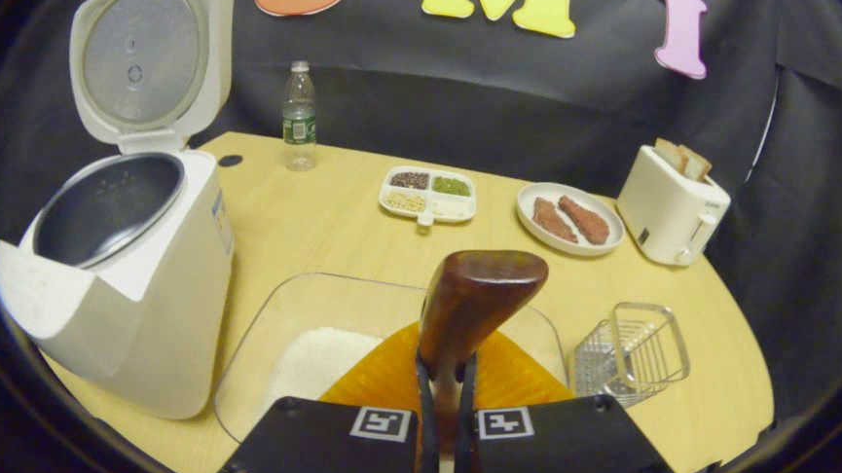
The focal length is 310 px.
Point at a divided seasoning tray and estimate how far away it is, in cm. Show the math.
Location: (424, 193)
Opposite edges: (379, 191), (476, 202)
Apparent size = sqrt((476 - 379)**2 + (202 - 191)**2) = 98 px
Real size ~ 16.2 cm
Depth = focal length * real size / apparent size = 310 * 16.2 / 98 = 51.2 cm
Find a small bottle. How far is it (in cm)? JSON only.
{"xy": [299, 90], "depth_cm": 47.4}
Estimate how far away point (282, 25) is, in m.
0.590
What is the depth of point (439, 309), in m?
0.084
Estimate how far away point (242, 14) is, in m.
0.553
